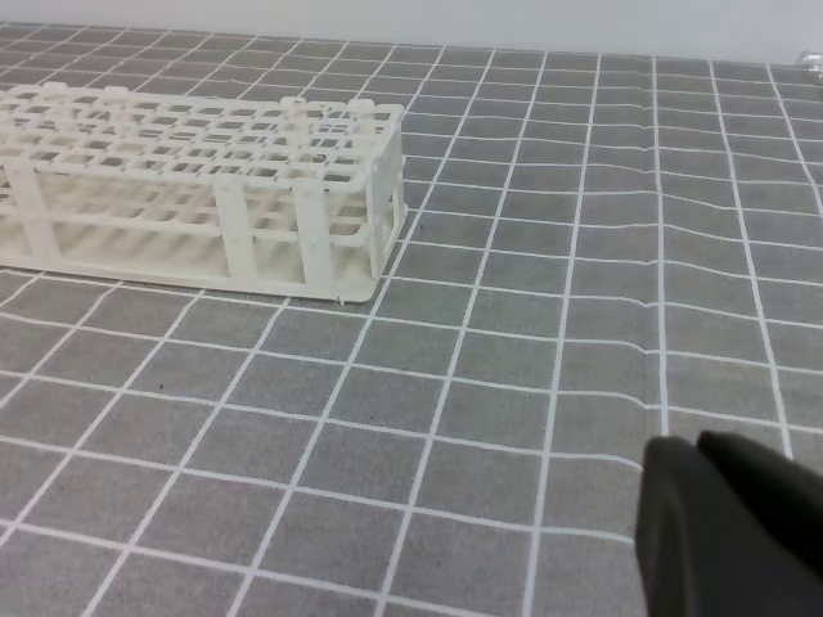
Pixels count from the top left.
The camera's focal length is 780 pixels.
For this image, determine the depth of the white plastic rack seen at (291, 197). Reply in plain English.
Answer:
Relative to the camera, the white plastic rack seen at (291, 197) sits at a depth of 38.4 cm.
